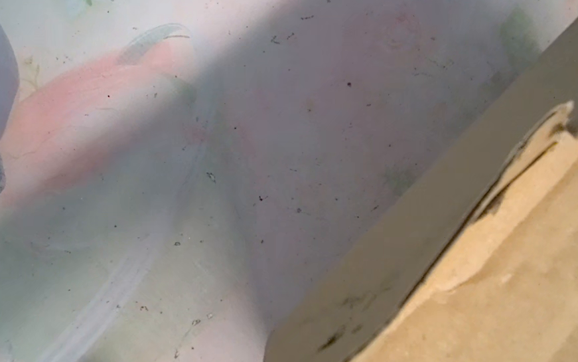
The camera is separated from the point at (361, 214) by 11.9 in.
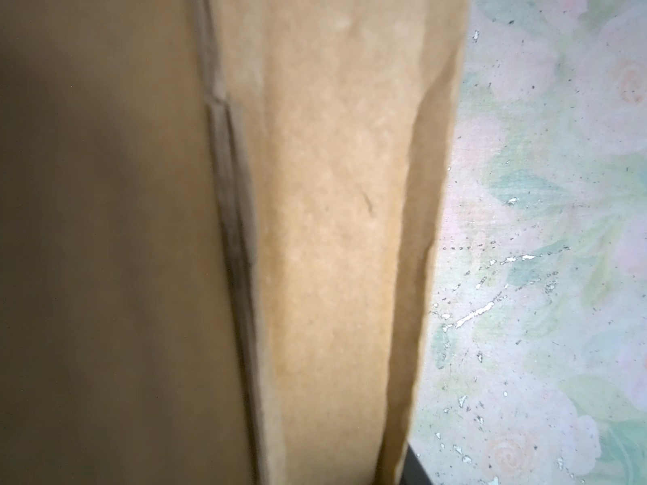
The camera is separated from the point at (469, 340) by 8.3 in.
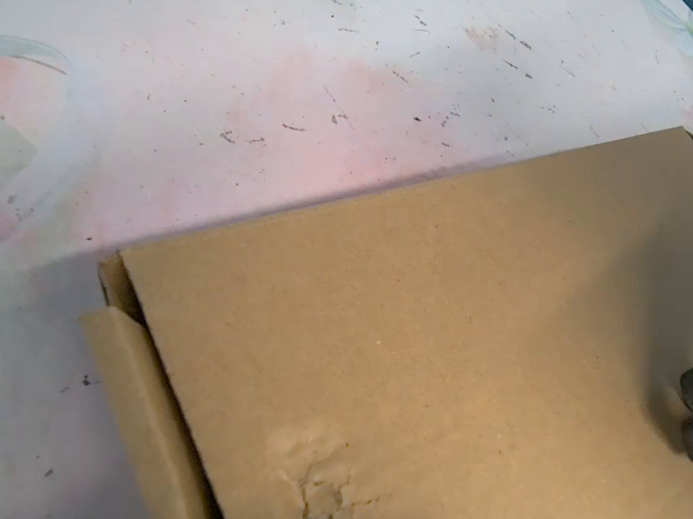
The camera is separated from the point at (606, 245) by 6.7 in.
